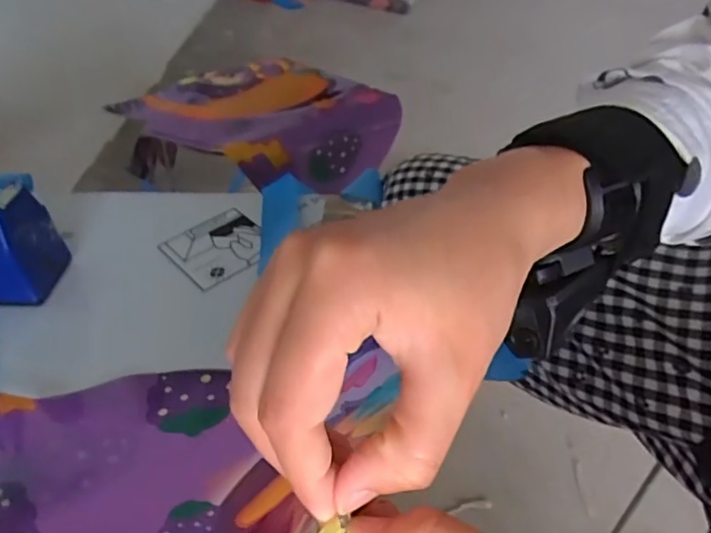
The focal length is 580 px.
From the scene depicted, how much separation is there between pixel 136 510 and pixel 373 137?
674mm

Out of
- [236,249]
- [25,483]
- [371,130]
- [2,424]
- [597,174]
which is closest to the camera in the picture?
[597,174]

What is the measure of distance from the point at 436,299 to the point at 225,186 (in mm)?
966

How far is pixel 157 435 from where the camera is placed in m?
0.40

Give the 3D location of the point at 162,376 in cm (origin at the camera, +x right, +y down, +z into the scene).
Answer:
(-15.2, 8.7, 45.3)

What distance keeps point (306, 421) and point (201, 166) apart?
919 mm

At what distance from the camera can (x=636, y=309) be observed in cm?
42.8

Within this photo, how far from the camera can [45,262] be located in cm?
51.4

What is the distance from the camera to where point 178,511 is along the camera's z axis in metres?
0.33

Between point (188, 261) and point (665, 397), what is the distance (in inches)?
16.56

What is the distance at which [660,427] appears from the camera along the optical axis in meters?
0.40

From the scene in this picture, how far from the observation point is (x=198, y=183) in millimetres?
1052

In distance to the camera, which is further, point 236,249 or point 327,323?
point 236,249

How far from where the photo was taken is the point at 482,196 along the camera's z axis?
206mm

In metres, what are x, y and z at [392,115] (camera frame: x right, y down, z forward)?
(0.058, -0.239, 0.926)

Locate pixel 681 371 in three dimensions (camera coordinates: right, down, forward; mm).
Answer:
(214, 69, 389)

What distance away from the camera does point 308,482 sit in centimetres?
16.8

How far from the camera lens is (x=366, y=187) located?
64.9 centimetres

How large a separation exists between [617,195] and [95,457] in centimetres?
35.2

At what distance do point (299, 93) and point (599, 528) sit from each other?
810 mm

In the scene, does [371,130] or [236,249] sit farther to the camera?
[371,130]

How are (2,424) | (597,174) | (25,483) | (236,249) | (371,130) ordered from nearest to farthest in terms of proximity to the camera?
(597,174)
(25,483)
(2,424)
(236,249)
(371,130)

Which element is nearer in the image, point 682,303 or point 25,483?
point 25,483
